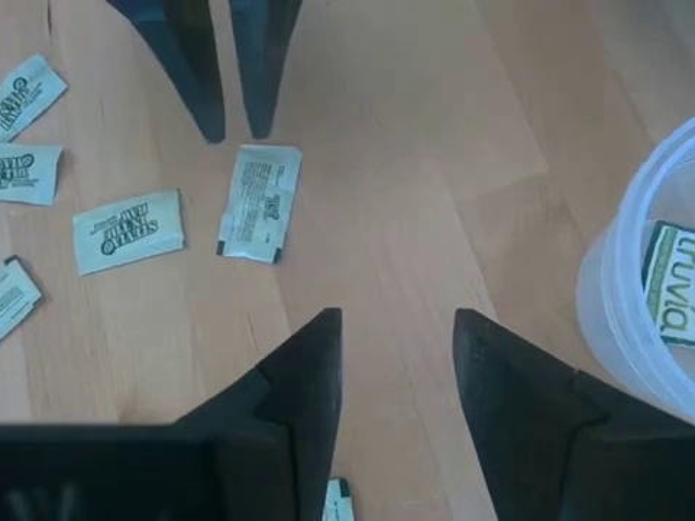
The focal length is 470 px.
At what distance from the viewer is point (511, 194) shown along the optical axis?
223 millimetres

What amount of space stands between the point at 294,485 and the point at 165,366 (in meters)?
0.183

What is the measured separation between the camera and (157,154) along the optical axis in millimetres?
257

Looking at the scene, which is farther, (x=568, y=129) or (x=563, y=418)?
(x=568, y=129)

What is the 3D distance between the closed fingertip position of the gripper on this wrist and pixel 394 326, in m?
0.111

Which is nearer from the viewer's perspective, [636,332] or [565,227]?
[636,332]

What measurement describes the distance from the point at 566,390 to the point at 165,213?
0.225 m

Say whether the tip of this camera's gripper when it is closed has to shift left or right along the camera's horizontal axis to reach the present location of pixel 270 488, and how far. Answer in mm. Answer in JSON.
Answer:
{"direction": "left", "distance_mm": 19}

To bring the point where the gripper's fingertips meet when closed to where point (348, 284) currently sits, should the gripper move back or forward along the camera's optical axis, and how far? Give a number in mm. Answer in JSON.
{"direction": "forward", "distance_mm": 117}

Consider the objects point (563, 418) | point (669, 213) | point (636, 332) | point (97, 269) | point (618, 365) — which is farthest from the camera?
point (97, 269)

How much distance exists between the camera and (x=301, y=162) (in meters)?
0.243

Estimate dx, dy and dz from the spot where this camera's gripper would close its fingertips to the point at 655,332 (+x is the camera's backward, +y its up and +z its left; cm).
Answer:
(-1.5, -0.1, -7.2)

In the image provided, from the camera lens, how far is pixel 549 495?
0.217ft

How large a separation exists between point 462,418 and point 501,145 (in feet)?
0.427

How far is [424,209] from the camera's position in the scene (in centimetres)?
22.8

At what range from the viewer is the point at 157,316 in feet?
0.779

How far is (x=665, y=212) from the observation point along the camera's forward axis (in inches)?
8.16

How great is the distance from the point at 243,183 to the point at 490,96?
133 mm

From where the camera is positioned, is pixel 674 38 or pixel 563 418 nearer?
pixel 563 418

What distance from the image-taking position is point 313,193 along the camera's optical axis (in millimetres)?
239

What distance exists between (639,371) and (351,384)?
117mm

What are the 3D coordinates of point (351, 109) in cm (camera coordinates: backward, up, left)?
(-24.5, 7.9, -0.2)

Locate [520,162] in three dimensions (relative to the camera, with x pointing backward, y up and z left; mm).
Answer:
(-226, 47, -83)

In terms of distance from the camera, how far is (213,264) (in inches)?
9.40

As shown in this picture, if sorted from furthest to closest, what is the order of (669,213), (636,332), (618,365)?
(669,213)
(618,365)
(636,332)

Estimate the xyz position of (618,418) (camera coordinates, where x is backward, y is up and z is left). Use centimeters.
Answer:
(-6.0, -2.0, -3.5)

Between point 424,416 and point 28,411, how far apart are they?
0.653 feet
